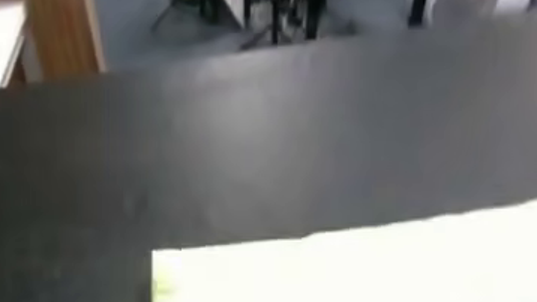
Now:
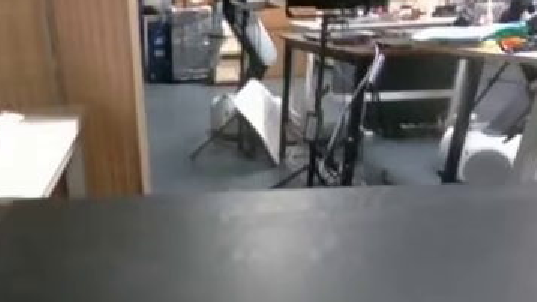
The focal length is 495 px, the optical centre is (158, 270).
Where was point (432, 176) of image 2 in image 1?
[399, 19]
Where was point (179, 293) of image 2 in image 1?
[126, 159]
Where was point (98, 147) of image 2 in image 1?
[48, 31]
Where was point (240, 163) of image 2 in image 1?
[203, 28]
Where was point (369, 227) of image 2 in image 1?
[293, 84]
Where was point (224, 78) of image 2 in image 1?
out of view
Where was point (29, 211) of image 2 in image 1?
out of view
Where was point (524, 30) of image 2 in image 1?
out of view
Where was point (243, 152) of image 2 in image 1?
[206, 16]
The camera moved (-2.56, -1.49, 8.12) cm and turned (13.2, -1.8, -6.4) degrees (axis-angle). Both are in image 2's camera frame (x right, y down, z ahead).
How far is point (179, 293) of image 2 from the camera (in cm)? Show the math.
Match in image 1: (126, 159)
Lens distortion: small
With the camera's turn undone = (126, 159) rotated by (-13.2, 1.8, 6.4) degrees = (148, 273)
Disparity in x = 148 - 179 = -31 px
Pixels from centre = 148 - 158 = -10 px
Depth = (focal length * move right - pixels from centre * move ahead) / disparity = (495 * (-2.56) - (-10) * 8.12) / (-31) = (-1267.2 - (-81.2)) / (-31) = -1186 / (-31) = 38.3 cm
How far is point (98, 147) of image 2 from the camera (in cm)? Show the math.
Match in image 1: (48, 31)
Lens distortion: small
With the camera's turn undone = (48, 31) rotated by (-13.2, 1.8, 6.4) degrees = (91, 152)
Disparity in x = 91 - 98 = -7 px, too small to triangulate
Depth by eye ≈ 113.0 cm
